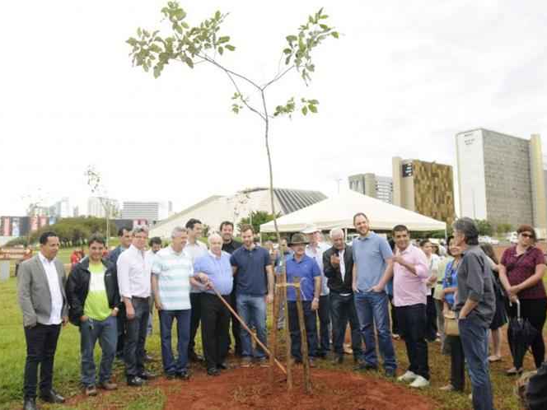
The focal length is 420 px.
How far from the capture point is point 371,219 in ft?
34.2

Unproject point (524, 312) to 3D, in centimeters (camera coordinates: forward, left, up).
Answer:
(521, -307, -132)

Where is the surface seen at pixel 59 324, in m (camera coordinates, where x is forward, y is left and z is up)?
(4.80, 2.46, -1.38)

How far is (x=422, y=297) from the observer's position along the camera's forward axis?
17.0ft

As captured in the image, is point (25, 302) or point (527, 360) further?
point (527, 360)

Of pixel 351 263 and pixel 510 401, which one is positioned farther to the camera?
pixel 351 263

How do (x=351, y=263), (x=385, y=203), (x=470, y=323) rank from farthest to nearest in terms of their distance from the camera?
(x=385, y=203), (x=351, y=263), (x=470, y=323)

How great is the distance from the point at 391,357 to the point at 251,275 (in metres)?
2.15

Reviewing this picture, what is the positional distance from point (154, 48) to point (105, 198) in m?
22.2

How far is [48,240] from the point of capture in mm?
4837

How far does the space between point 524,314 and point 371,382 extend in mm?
2069

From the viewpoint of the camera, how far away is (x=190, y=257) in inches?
247

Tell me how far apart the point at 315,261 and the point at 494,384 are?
8.78 ft

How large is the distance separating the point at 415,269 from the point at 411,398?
1.45 meters

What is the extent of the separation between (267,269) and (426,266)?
7.24 ft

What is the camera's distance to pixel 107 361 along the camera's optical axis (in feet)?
16.6

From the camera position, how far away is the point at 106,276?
16.9 ft

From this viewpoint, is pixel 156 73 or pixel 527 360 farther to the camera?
pixel 527 360

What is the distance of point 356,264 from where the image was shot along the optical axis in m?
5.70

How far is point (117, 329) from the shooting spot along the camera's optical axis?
17.9 feet

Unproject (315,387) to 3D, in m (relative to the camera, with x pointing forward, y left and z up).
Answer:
(4.85, -0.48, -2.10)

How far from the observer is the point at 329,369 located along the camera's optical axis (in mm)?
5760

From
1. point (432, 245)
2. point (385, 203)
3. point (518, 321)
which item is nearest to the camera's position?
point (518, 321)
